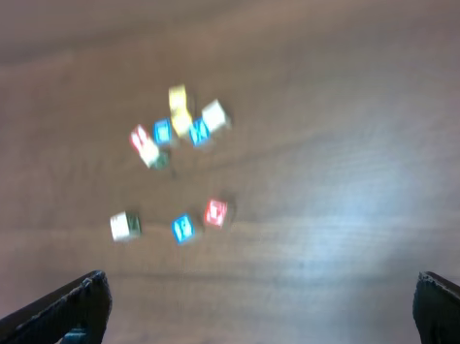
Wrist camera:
Panning a tight window horizontally from the block at (216, 211) toward the cube at (123, 222): is that a pan to the left or right?
Answer: Left.
The cube at (123, 222) would vanish from the frame earliest under a pan in which direction, right or left?
Answer: Right.
